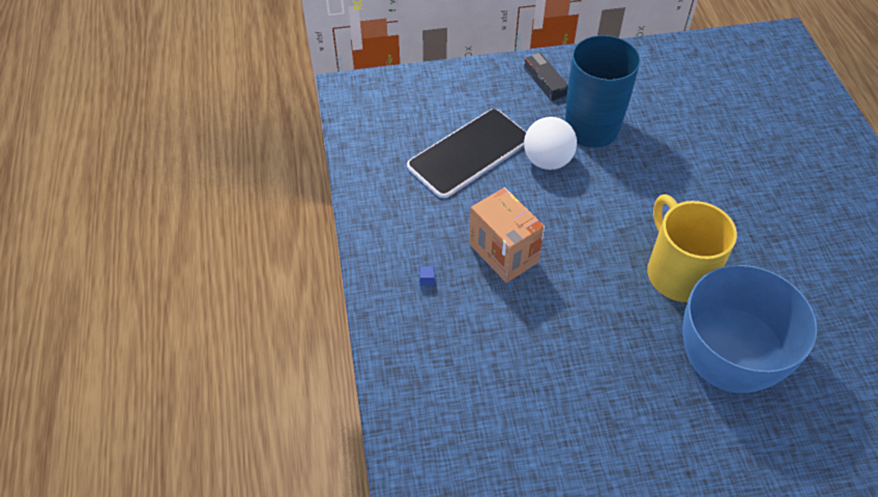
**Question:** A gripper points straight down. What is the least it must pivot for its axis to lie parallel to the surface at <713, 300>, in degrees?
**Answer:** 16°

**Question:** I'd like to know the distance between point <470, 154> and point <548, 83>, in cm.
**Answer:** 16.4 cm

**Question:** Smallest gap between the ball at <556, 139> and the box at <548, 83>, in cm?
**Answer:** 7.9 cm

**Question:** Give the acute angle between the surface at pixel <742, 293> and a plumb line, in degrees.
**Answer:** 12°

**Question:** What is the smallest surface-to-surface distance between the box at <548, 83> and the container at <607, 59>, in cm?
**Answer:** 3.0 cm

